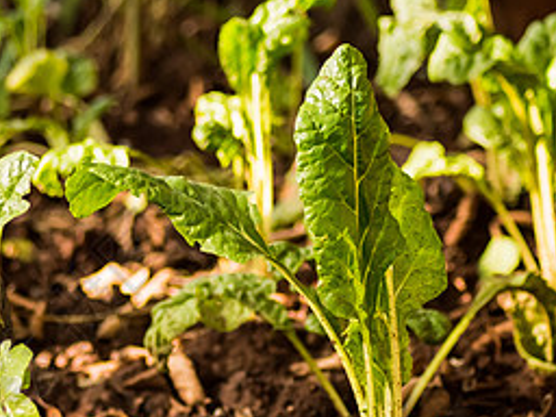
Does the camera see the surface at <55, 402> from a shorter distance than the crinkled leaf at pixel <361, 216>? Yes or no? No.
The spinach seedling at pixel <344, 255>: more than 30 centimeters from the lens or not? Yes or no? Yes.
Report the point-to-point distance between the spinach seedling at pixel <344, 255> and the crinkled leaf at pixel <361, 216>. 1.6 centimeters.
